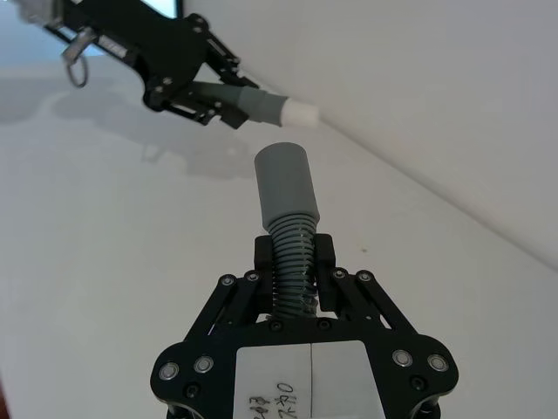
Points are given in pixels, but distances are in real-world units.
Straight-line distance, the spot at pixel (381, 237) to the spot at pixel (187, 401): thirty centimetres.
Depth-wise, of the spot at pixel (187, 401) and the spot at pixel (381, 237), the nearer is the spot at pixel (187, 401).
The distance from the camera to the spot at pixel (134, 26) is twenty-five centimetres.
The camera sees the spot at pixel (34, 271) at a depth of thirty-one centimetres.
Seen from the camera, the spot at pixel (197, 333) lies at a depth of twelve centimetres.
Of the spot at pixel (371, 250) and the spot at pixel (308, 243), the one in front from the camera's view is the spot at pixel (308, 243).
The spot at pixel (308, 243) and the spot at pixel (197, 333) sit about seven centimetres from each other.
